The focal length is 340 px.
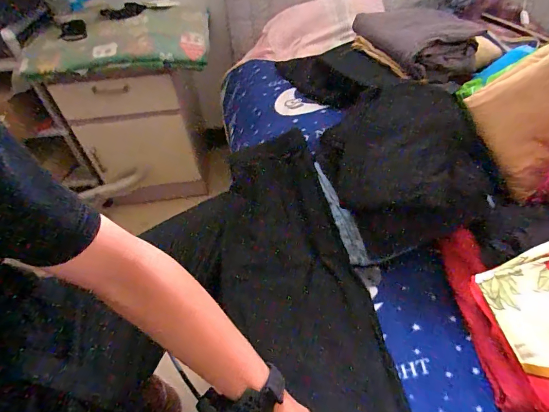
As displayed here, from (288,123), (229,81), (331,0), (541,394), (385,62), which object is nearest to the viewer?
(541,394)

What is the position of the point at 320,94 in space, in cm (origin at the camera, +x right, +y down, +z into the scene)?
(12.8, -30.4, 89.3)

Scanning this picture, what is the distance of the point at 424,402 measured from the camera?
47.8cm

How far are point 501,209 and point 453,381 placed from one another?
31.1 cm

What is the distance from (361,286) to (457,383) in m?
0.196

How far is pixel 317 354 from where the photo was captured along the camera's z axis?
1.814ft

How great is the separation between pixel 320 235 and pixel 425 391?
29.3 centimetres

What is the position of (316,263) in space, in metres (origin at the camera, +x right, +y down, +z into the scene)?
(0.080, 0.106, 0.630)

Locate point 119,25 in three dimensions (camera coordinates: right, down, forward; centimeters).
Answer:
(-56.7, -67.0, 125.6)

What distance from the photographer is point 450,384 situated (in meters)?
0.492

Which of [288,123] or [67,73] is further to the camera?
[67,73]

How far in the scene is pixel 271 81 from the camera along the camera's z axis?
39.76 inches

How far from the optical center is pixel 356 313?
0.574 m

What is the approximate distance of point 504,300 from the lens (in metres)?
0.454

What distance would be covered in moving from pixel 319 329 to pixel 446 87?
577 millimetres

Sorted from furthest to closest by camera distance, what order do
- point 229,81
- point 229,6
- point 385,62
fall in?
point 229,6, point 229,81, point 385,62

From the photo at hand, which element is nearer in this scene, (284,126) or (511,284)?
(511,284)

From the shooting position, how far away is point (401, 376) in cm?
50.1

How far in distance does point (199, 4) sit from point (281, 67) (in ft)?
2.571

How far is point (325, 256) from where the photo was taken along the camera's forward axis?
2.066 feet

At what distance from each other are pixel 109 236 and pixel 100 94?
110.2 centimetres

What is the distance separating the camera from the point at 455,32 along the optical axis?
0.710 metres

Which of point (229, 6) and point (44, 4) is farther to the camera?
point (229, 6)
